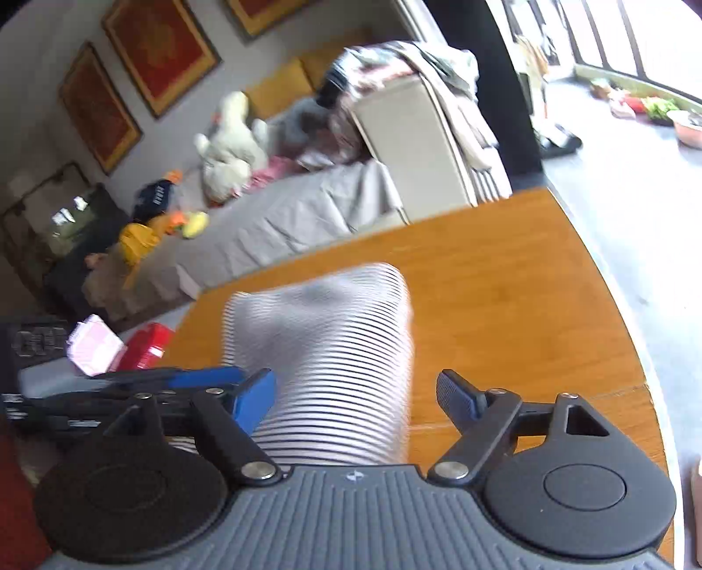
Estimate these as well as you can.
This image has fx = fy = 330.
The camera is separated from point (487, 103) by 1.11 meters.
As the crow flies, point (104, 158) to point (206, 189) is 1.41 meters.
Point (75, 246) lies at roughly 1.88 meters from the camera.
